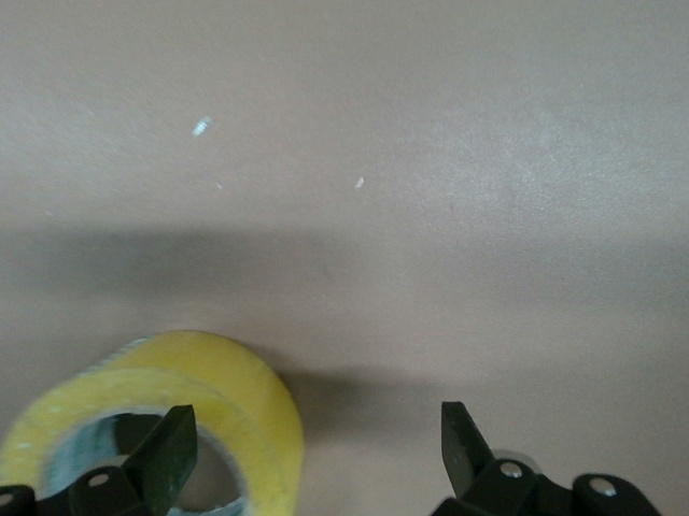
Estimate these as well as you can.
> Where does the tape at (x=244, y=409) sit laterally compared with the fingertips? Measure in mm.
27 left
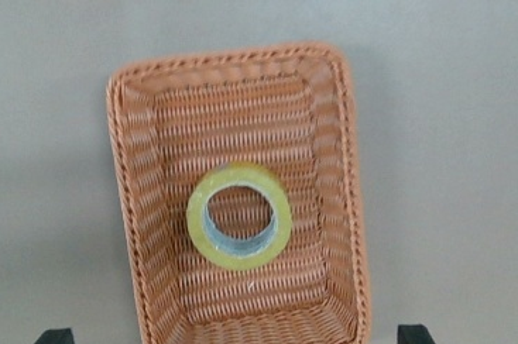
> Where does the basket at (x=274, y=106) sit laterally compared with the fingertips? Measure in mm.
16 right
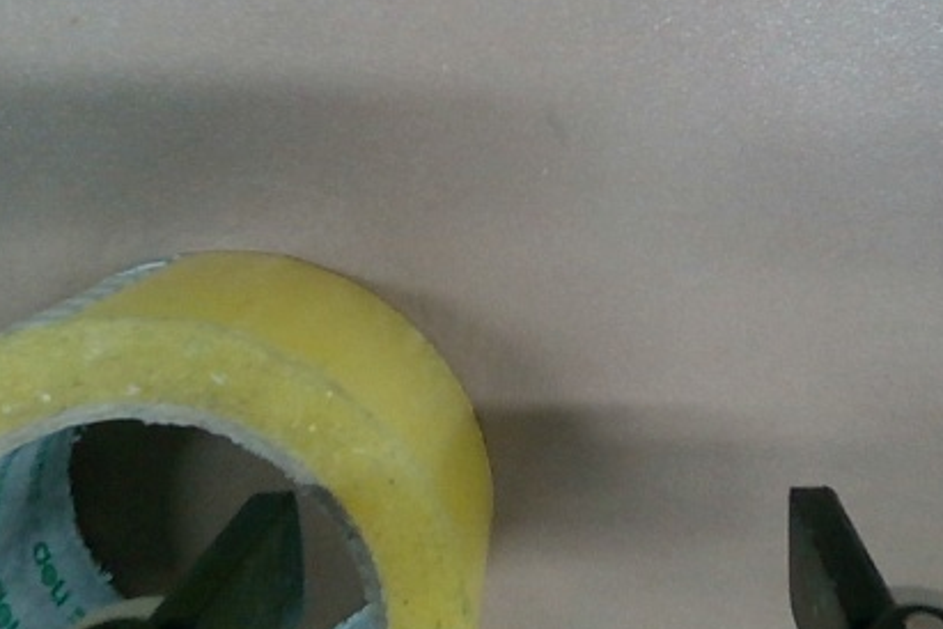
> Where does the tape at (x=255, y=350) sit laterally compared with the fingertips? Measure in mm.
43 left
